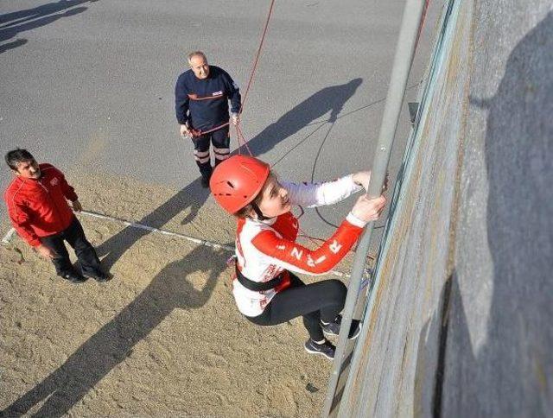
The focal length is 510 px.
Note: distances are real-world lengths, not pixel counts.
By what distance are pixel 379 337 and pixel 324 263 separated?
672mm

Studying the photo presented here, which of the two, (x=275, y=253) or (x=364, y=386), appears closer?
(x=364, y=386)

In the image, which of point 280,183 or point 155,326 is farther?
point 155,326

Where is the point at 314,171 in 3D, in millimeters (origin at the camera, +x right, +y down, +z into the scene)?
(535, -535, 7266)

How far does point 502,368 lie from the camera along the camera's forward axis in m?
0.77

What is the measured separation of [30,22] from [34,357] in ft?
26.8

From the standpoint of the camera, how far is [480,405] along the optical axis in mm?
808

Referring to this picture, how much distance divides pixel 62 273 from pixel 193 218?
5.63 ft

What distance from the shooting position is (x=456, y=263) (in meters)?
1.12

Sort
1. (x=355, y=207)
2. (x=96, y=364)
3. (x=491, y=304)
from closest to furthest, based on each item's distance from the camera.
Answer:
(x=491, y=304), (x=355, y=207), (x=96, y=364)

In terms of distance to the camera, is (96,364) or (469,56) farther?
(96,364)

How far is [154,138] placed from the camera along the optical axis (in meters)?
7.91

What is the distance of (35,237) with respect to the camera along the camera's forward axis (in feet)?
16.1

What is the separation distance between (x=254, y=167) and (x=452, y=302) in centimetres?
202

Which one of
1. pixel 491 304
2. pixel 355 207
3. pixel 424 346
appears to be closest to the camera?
pixel 491 304

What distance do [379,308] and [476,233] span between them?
179 centimetres

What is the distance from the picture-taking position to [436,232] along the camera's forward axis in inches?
55.2

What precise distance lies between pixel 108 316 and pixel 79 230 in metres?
1.01

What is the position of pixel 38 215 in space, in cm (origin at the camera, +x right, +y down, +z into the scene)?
(-234, 6, 501)

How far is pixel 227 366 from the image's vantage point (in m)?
5.26

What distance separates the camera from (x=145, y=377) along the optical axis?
204 inches

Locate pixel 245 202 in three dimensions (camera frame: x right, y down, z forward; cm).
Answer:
(-18, -4, 301)

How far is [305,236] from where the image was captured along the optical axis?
5.95 metres
